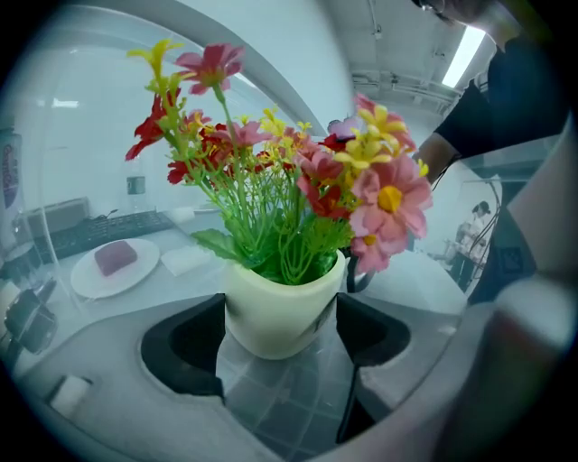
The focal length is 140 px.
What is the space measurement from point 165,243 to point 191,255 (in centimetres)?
7.8

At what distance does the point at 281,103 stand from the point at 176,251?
1107mm

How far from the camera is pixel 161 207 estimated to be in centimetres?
38.5

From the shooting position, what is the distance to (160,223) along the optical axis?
0.262 meters

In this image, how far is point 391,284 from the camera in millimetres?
249

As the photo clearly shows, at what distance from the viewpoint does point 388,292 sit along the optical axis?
0.727 ft

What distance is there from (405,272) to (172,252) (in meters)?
0.545

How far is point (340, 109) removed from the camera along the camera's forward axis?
53.60 inches

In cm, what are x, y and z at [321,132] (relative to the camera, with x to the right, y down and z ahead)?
(35.2, -98.1, 119.8)

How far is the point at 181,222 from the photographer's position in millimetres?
316

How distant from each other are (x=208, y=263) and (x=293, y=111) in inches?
48.14

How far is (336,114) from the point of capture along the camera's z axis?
1297 mm

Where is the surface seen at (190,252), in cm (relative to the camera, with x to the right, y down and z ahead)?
(-17.1, 4.3, 21.1)

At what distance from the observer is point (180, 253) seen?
0.659 feet

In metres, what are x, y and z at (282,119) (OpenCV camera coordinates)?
(-0.030, -0.797, 0.842)

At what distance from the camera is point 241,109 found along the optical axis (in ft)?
1.848

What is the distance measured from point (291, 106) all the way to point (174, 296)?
1.233m
